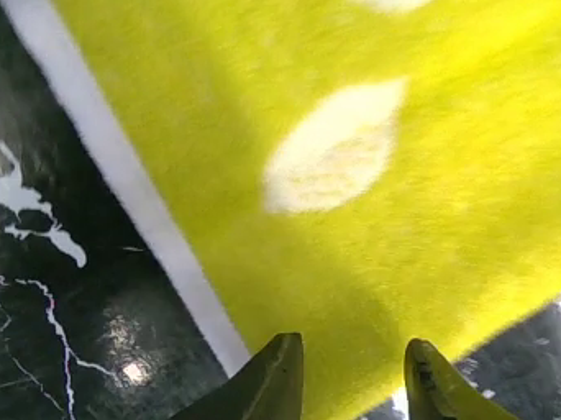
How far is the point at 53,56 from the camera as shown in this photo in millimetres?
120

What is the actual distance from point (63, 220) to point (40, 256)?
0.010 meters

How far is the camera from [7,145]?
0.481ft

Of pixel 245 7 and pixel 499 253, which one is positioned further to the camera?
pixel 499 253

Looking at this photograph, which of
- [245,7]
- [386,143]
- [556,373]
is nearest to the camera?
[245,7]

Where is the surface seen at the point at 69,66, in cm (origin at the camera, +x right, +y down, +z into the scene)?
(-3.7, -2.5, 12.1)

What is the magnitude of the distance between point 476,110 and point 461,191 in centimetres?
2.0

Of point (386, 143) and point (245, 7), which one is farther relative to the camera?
point (386, 143)

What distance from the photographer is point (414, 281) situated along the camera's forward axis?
159 millimetres

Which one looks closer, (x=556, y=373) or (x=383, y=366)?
(x=383, y=366)

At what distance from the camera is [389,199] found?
0.508 ft

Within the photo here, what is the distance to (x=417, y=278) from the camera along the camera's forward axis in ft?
0.521

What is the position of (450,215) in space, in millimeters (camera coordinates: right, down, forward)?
(43, 1, 159)

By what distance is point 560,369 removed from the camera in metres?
0.214

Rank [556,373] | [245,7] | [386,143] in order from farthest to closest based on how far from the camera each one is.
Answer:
[556,373], [386,143], [245,7]

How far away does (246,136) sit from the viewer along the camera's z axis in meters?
0.138

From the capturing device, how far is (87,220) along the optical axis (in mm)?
156

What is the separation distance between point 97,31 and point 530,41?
99 mm

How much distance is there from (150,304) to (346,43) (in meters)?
0.081

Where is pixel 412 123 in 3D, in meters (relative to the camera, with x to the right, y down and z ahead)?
(0.031, -0.020, 0.152)

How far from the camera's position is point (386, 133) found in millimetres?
150

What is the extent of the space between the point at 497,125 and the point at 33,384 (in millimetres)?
133

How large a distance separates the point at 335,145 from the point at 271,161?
1.6 cm
